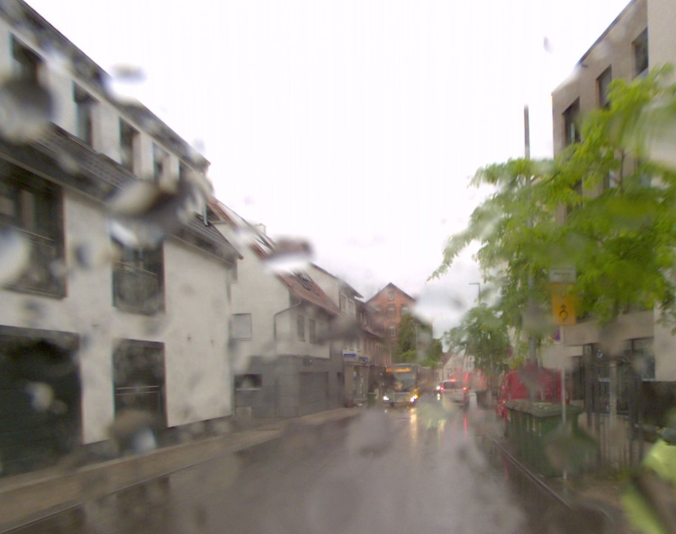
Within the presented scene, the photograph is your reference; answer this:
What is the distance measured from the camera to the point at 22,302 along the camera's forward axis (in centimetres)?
1043

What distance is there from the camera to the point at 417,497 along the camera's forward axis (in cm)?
707

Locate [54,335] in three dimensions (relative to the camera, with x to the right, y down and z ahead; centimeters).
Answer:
(-532, 134, 1117)

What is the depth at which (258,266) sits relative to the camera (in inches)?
1096

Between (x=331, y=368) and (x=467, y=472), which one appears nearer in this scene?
(x=467, y=472)

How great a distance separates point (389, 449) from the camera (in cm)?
1233

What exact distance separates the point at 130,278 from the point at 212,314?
169 inches

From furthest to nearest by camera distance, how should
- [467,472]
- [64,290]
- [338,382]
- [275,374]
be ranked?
1. [338,382]
2. [275,374]
3. [64,290]
4. [467,472]

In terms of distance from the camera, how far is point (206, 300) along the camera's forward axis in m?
18.0

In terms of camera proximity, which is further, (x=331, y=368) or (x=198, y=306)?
(x=331, y=368)

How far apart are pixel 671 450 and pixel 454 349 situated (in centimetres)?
2991

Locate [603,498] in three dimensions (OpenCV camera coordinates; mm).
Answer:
(3303, 2782, 6318)

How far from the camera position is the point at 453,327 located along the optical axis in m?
34.2

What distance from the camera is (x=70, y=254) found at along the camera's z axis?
12.0 m

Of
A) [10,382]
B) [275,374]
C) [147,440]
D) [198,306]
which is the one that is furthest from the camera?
[275,374]

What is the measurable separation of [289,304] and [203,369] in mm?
10328

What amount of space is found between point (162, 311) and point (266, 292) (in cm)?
1232

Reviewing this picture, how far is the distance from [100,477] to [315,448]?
510cm

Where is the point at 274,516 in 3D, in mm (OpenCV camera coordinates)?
(-768, 2890, 6335)

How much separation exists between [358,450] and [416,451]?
136 cm

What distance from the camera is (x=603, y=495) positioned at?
640cm

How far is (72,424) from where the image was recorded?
37.5 ft

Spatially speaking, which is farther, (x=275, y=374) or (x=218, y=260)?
(x=275, y=374)
